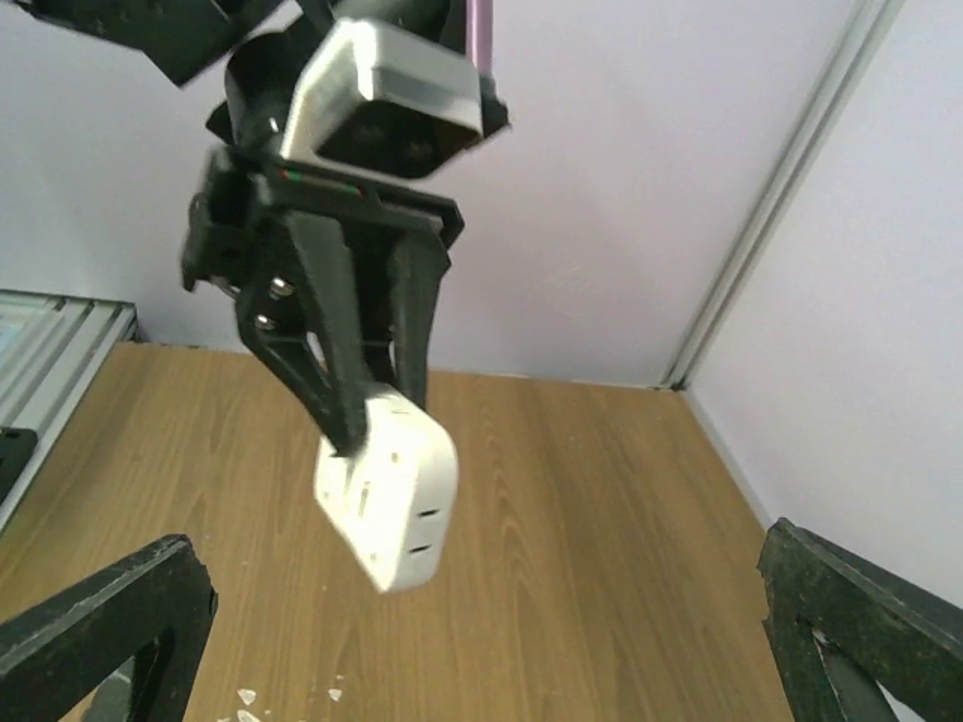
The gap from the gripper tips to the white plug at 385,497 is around 0.094 metres.
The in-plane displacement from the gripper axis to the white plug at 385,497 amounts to 0.031 metres left and 0.047 metres down.
